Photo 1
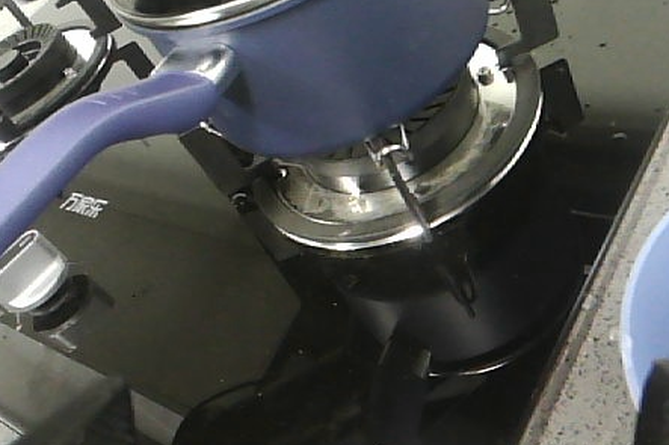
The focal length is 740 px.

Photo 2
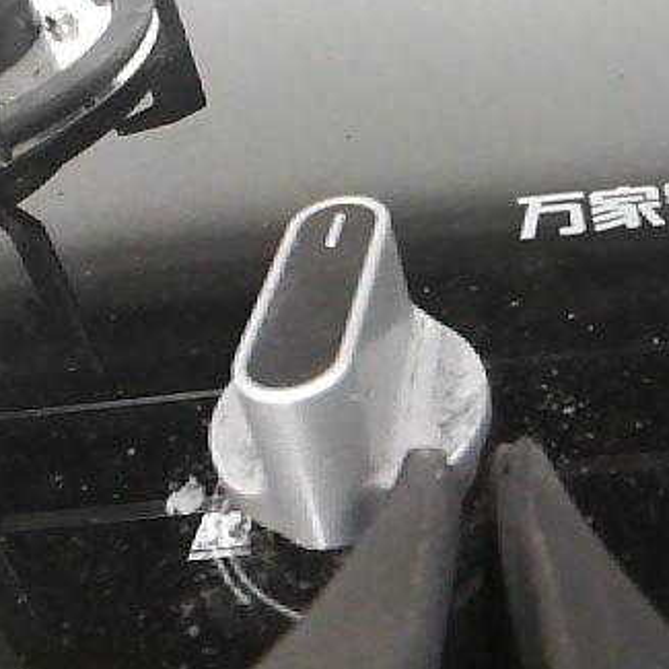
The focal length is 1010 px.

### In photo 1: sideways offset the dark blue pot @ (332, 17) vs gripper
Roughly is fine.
Left 2 cm

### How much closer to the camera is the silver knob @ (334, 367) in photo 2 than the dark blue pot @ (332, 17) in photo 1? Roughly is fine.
16 cm

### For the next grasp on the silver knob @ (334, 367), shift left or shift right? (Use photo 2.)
Left

